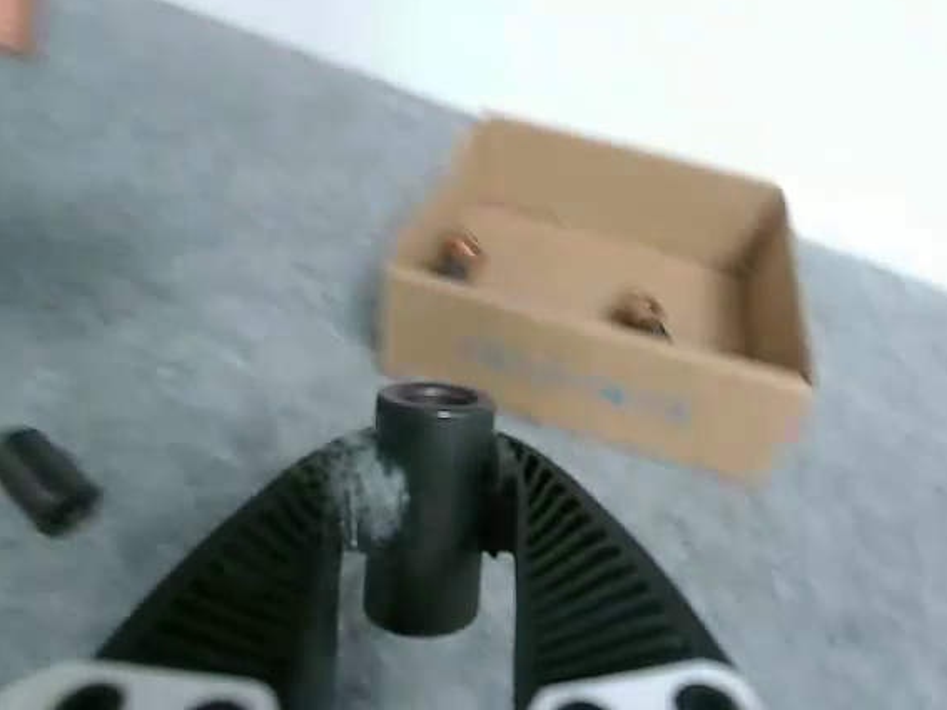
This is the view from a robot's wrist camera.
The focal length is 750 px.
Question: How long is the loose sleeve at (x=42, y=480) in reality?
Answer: roughly 37 mm

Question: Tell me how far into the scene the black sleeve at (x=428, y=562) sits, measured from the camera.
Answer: roughly 117 mm

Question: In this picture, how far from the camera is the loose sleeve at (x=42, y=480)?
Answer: roughly 217 mm

